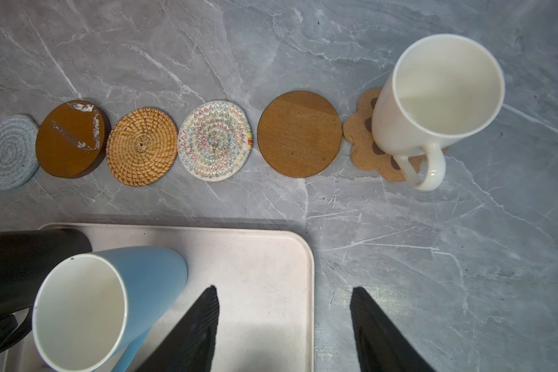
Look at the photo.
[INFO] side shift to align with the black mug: left by 27.3 centimetres
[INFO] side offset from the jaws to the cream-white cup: right by 15.7 centimetres
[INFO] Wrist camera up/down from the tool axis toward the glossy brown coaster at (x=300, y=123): up
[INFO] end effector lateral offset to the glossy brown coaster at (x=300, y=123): right by 1.9 centimetres
